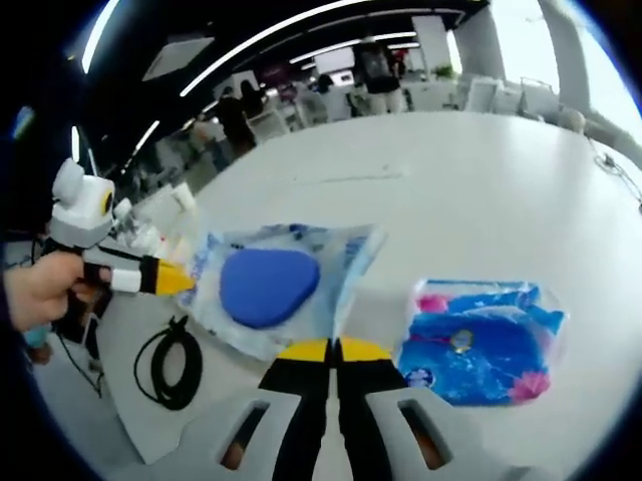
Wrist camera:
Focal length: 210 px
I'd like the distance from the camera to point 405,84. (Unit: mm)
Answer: 2053mm.
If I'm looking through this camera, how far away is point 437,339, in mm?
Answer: 128mm.
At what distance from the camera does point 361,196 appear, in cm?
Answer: 32.2cm.
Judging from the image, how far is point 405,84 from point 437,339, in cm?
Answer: 301.4cm.
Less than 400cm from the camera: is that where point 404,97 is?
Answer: Yes.
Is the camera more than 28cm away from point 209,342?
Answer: No.
